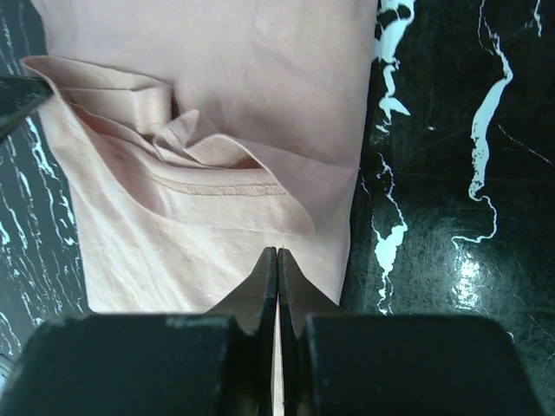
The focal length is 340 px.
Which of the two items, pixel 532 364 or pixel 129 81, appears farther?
pixel 129 81

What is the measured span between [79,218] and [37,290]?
0.791 ft

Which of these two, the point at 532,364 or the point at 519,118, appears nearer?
the point at 519,118

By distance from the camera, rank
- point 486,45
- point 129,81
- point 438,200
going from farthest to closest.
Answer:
point 129,81 > point 438,200 > point 486,45

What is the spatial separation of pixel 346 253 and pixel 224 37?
0.123 meters

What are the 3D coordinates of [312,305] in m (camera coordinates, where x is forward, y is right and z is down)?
(0.086, 0.008, 0.024)

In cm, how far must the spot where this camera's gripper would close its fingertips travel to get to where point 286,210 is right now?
2.2

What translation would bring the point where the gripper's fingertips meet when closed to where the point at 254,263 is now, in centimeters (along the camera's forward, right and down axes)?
(3.4, -1.3, 0.9)

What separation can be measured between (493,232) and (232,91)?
0.138 metres

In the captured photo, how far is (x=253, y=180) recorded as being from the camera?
156 millimetres

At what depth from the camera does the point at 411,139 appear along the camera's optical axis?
150 millimetres

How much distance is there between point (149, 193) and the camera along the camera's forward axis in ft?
0.619

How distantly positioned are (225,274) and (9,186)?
12.92 inches

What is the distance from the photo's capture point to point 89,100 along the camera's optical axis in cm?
21.2

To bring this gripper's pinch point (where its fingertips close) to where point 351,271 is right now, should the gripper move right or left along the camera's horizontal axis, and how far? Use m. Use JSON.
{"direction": "right", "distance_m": 0.041}

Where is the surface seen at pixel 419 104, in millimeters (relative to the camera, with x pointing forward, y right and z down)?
(144, 59, -46)

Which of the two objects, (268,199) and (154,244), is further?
(154,244)

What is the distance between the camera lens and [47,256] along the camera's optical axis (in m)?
0.388

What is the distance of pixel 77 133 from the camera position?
22.5 cm

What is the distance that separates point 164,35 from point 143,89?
0.103 feet

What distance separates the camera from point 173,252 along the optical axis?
0.719ft

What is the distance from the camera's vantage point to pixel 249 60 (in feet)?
0.525

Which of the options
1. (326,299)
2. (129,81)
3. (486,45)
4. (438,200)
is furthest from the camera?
(129,81)

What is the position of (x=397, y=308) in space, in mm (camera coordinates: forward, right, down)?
(183, 63, 52)

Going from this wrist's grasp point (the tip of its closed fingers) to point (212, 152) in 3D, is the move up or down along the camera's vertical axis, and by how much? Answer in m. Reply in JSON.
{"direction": "up", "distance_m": 0.047}

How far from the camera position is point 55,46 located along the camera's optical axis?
22.9 centimetres

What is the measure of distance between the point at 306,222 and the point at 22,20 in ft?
0.919
